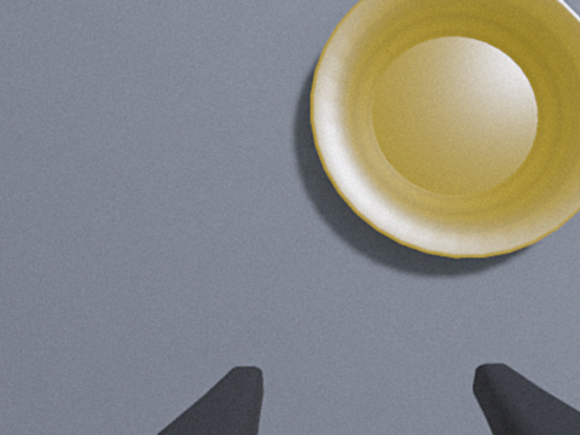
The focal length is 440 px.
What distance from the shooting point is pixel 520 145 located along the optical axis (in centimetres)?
31.1

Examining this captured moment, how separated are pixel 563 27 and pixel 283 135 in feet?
0.708

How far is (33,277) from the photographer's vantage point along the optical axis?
33.5 cm

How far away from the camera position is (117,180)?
338 mm

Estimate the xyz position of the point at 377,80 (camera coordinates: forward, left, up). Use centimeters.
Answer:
(32.4, -6.6, 10.3)

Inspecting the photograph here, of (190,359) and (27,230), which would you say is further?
(27,230)

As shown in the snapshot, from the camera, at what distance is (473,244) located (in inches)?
11.47

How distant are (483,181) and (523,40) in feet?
0.359

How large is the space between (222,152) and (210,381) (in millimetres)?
167

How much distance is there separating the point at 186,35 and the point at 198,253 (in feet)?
0.556

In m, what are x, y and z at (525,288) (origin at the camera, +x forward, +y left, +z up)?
(0.304, -0.168, -0.051)

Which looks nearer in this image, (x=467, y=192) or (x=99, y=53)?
(x=467, y=192)

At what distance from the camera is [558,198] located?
29.2cm

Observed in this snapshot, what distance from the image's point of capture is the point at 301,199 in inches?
12.77

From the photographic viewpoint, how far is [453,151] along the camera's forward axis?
0.314 metres

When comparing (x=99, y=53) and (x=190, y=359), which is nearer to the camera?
(x=190, y=359)

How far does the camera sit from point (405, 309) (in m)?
0.310
